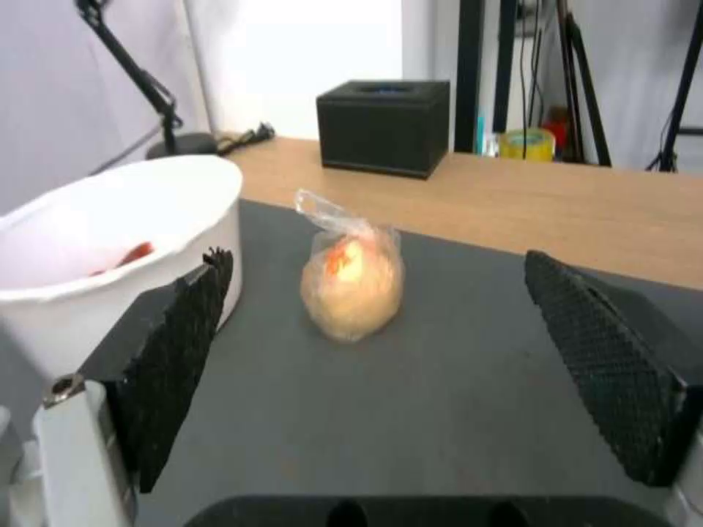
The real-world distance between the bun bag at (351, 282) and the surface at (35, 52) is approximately 99 cm.
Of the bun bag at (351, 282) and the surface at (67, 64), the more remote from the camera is the surface at (67, 64).
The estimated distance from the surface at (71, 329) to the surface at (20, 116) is 85 cm.
